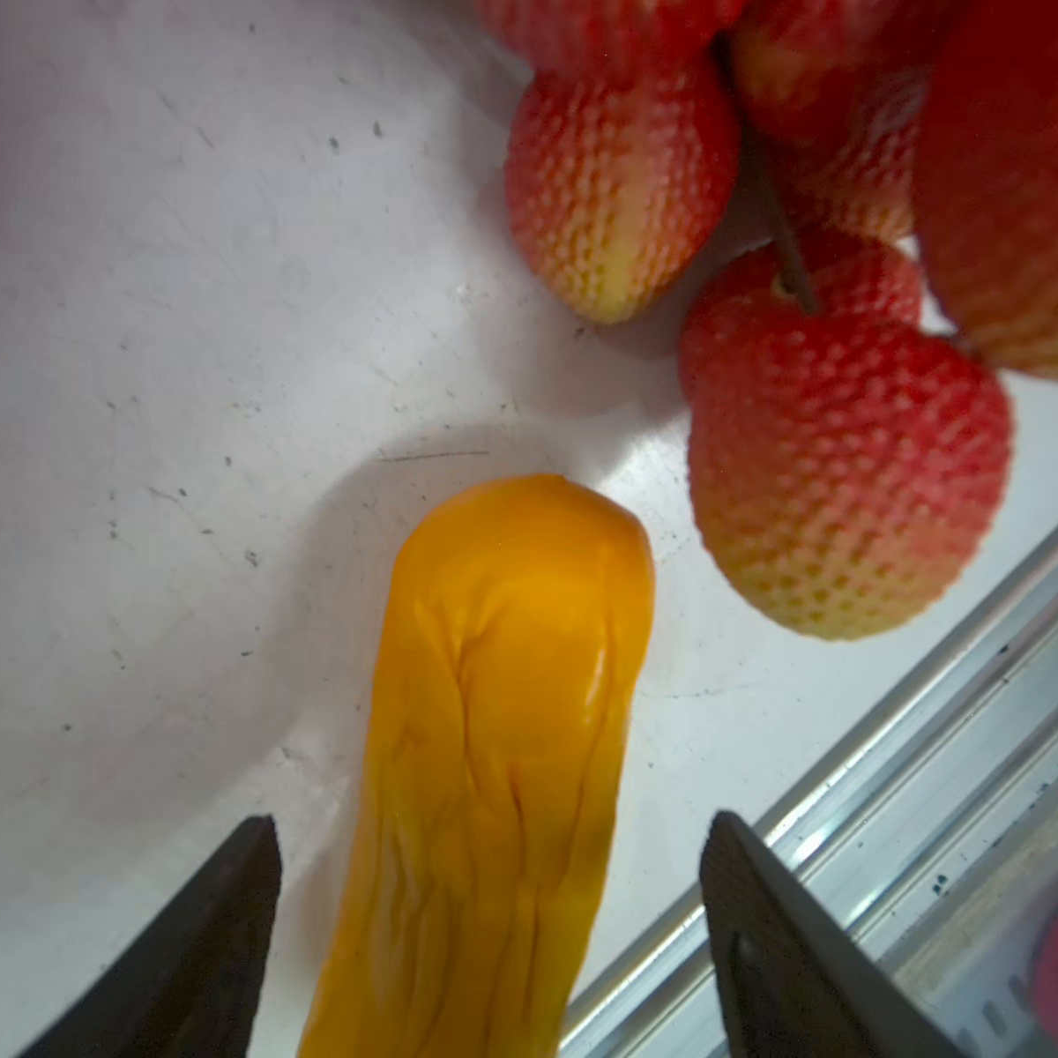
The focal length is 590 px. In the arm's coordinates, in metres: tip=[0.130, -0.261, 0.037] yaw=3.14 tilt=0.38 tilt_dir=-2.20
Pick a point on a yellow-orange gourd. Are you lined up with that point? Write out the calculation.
Yellow-orange gourd: pixel (507, 715)
Where the gripper would land: (473, 862)
Error right in the image ≈ 0.002 m
Error up in the image ≈ 0.027 m
Image right, in the arm's axes = (cos(yaw), sin(yaw)) = (cos(3.14), sin(3.14)) = (-1.000, 0.002)
Image up, in the arm's axes = (-sin(yaw), cos(yaw)) = (-0.002, -1.000)
Move = error right · image right + error up · image up = 0.002 · (-1.000, 0.002) + 0.027 · (-0.002, -1.000) = (-0.002, -0.027) m
Target = tip + move = (0.130, -0.261) + (-0.002, -0.027) = (0.128, -0.288) m
Distance to move = √((-0.002)² + (-0.027)²) = 0.027 m
Lined up (within 0.02 m)? 0.027 ≥ 0.02, so no
